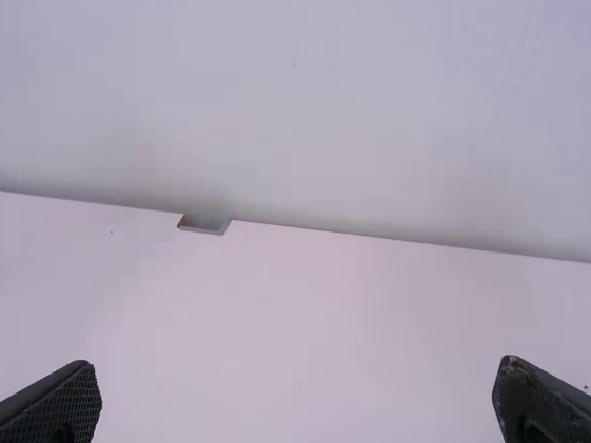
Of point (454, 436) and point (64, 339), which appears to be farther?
point (64, 339)

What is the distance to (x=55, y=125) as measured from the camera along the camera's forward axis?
1.738 ft

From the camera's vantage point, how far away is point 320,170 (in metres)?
0.491

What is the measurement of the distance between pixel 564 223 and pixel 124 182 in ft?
1.816

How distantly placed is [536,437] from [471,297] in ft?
1.261

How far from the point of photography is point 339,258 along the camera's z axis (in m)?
0.484

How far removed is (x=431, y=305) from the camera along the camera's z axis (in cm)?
42.9

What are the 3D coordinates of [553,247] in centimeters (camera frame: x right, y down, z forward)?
(30.8, 3.2, 49.1)

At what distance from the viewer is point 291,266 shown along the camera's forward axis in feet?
1.556

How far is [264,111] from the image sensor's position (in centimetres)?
45.8

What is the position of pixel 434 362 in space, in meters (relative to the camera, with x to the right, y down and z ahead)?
(0.128, 0.131, 0.378)

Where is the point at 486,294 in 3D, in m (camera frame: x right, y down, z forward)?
(0.204, 0.078, 0.441)

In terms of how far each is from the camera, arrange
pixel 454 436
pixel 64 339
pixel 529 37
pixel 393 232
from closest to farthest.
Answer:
1. pixel 454 436
2. pixel 529 37
3. pixel 64 339
4. pixel 393 232

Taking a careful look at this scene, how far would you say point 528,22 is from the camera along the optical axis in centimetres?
35.6

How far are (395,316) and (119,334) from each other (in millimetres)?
278

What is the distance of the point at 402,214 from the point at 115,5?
0.387 meters

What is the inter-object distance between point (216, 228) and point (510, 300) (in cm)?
35.9

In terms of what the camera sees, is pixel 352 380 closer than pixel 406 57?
Yes

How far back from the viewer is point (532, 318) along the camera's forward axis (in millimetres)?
415

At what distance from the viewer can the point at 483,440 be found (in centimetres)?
32.4

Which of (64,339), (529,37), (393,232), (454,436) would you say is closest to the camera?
(454,436)

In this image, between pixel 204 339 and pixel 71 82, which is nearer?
pixel 204 339

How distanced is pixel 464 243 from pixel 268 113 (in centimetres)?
28.7
